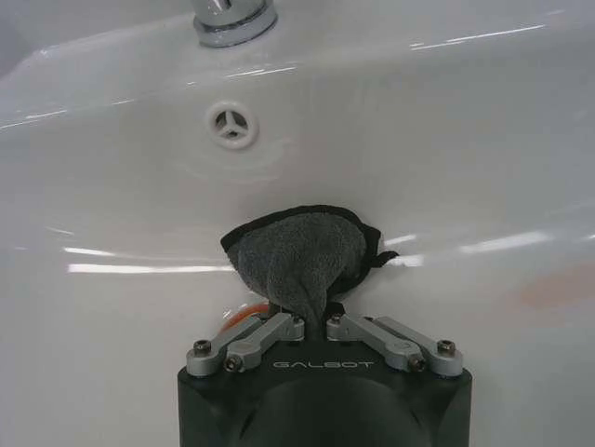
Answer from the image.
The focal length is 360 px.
1. Pixel (70, 31) is further than pixel (270, 117) by how much, in millimeters? Leave out the unit.
58
2. How far does pixel (281, 77) lie from the point of view of this shot, in millimeters? Leave out the unit.
196
3. Depth to pixel (307, 68), please. Answer in millimeters. Leave out the unit.
191
4. How much is the distance from pixel (270, 117) to pixel (307, 68), in millimeters? Leave out the unit.
32
5. Range to pixel (302, 34), in millimeters? Leave out the unit.
198
